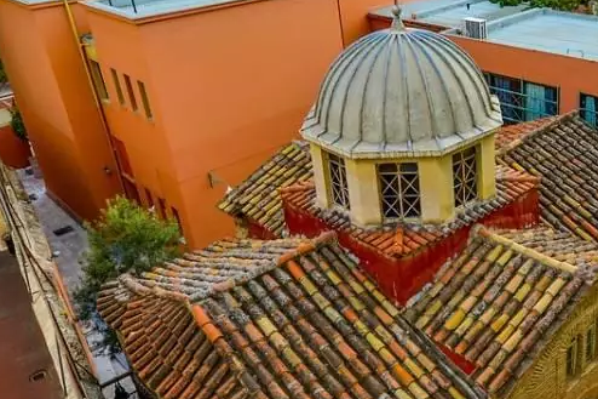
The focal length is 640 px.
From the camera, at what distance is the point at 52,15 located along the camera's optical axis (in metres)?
20.4

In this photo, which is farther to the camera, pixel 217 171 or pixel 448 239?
pixel 217 171

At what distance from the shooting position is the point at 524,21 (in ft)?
60.1

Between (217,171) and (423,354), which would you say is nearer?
(423,354)

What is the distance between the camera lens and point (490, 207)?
10.2 m

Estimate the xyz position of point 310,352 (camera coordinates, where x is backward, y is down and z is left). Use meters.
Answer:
(-9.37, 2.10, -0.26)

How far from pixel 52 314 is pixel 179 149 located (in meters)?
5.89

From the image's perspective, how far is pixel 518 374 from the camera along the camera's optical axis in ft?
27.7

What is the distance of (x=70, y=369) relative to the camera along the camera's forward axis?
39.3 feet

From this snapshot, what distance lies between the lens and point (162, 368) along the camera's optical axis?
1044cm

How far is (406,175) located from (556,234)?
9.97ft

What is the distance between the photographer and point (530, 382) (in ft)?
28.6

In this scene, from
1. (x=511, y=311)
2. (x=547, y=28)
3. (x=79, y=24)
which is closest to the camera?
(x=511, y=311)

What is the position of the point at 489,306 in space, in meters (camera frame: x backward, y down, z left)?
(-9.12, 1.56, -2.81)

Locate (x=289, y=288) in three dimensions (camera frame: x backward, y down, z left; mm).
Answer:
(-9992, 1280, 32)

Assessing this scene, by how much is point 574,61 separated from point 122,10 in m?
11.5

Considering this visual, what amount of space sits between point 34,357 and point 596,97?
44.8 feet

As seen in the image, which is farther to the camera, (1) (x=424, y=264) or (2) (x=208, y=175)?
(2) (x=208, y=175)

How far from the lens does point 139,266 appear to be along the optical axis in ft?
53.0

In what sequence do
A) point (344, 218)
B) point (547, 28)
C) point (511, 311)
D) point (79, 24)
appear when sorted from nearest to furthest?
1. point (511, 311)
2. point (344, 218)
3. point (547, 28)
4. point (79, 24)

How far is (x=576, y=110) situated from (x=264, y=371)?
9521 mm

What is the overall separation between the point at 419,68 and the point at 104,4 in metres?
12.0

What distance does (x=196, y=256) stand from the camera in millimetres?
12832
